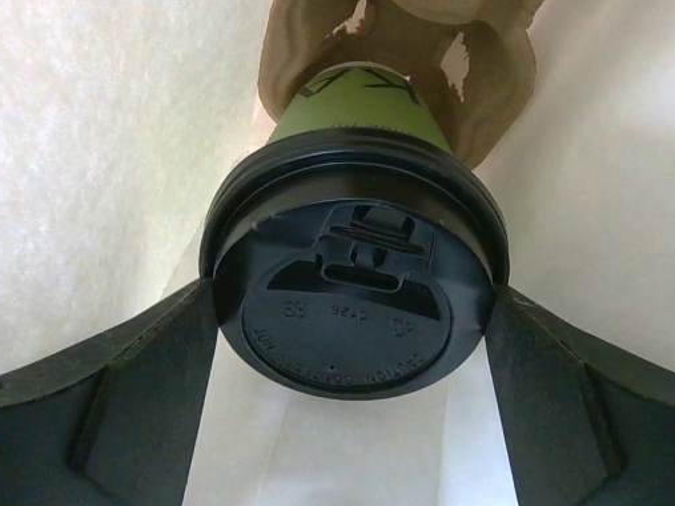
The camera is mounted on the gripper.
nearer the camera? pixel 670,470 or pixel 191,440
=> Pixel 670,470
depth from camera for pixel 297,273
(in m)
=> About 0.133 m
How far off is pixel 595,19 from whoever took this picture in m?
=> About 0.216 m
